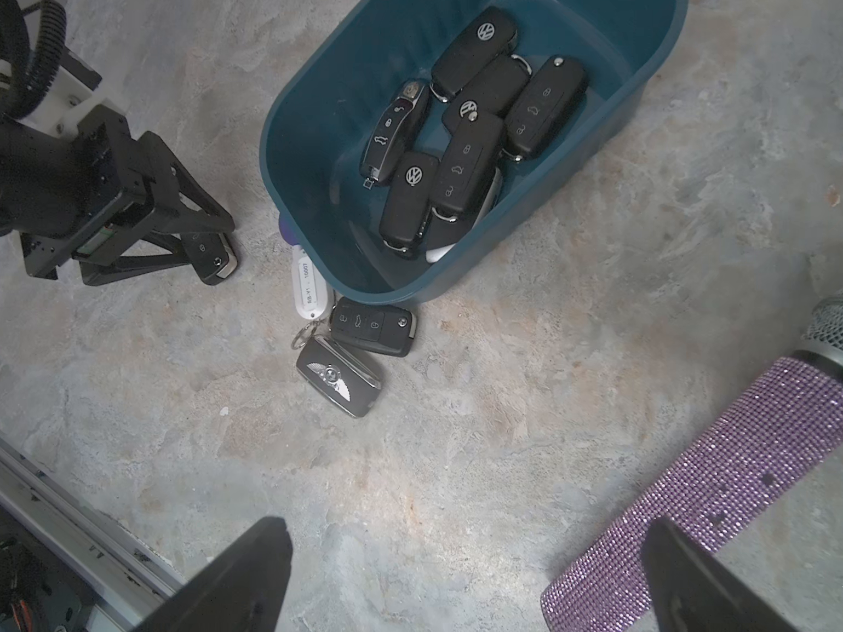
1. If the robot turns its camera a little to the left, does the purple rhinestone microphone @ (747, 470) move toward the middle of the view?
no
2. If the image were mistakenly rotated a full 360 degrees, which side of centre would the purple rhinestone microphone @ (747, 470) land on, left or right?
right
